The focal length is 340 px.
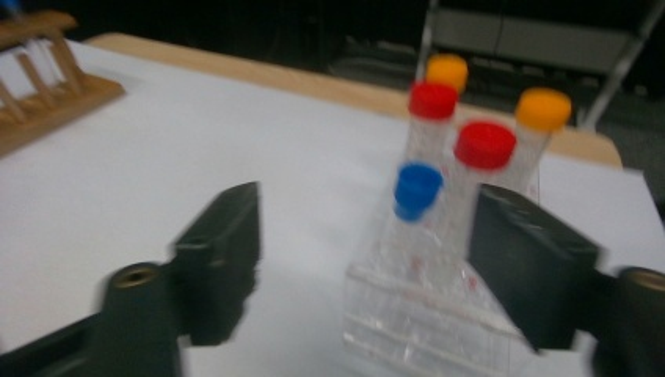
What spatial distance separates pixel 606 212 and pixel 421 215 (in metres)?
0.234

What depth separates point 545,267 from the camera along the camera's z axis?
66mm

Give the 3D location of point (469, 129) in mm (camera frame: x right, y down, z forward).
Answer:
(51, -22, 126)

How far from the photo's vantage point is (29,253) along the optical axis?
238mm

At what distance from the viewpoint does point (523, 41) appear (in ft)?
4.657

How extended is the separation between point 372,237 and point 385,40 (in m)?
2.107

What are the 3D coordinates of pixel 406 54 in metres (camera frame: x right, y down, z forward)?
(0.457, -0.814, 2.070)

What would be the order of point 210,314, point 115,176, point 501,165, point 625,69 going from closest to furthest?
1. point 210,314
2. point 501,165
3. point 115,176
4. point 625,69

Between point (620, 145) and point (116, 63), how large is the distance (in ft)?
5.796

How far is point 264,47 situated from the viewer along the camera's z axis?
152.3cm

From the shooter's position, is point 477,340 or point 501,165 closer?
point 501,165

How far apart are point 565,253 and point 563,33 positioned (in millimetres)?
1660

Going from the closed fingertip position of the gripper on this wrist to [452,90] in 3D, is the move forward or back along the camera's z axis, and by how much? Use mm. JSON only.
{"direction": "forward", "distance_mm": 36}

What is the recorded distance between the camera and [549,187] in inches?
11.45

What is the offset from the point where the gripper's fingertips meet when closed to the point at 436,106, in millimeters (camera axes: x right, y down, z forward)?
(36, -41, 32)

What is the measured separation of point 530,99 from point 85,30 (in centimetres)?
152.2

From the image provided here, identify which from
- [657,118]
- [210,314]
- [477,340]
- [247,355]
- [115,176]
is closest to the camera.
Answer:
[210,314]

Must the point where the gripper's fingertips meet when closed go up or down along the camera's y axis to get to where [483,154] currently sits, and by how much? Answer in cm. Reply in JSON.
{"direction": "up", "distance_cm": 1.8}

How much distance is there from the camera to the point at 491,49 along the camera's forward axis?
1499 millimetres

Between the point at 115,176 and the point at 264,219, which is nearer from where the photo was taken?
the point at 264,219

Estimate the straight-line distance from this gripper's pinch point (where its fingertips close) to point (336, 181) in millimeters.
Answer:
184

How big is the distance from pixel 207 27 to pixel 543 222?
5.486 ft

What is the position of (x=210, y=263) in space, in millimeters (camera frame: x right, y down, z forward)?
(-23, 14, 65)

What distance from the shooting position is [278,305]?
0.210 meters

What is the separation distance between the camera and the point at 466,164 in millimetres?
127

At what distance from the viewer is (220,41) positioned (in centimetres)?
150.8

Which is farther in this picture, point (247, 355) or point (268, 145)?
point (268, 145)
